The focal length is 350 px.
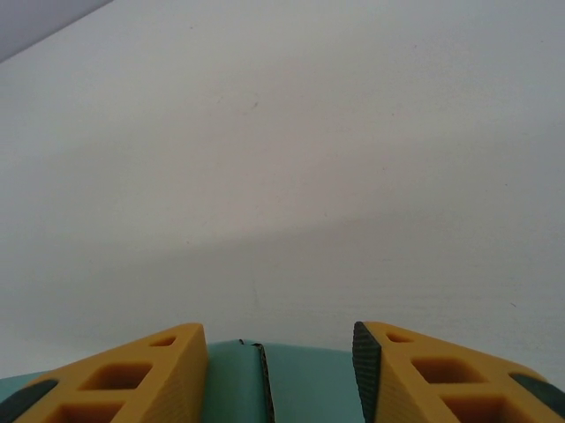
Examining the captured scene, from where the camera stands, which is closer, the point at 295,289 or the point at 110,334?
the point at 295,289

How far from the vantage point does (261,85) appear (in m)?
0.27

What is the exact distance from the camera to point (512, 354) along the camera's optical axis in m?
0.15

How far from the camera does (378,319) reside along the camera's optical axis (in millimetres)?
176

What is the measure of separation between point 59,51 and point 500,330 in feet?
1.92

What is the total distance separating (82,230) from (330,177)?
0.761 feet

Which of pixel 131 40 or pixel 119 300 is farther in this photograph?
pixel 131 40

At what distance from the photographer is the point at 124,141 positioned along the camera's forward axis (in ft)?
1.08

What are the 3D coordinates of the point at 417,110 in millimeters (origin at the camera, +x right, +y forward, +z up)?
(80, 208, 61)

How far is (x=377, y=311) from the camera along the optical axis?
0.18 metres

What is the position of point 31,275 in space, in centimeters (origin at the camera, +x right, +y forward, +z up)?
(-23.5, 31.7, -6.0)

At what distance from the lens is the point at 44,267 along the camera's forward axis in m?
0.31

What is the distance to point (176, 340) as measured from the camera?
0.08 meters

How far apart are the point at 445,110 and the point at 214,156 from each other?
0.537ft

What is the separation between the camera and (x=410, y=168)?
0.20 meters

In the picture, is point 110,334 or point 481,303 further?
point 110,334

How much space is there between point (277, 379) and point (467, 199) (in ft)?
0.46

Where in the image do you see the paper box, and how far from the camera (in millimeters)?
[308,383], 179 millimeters
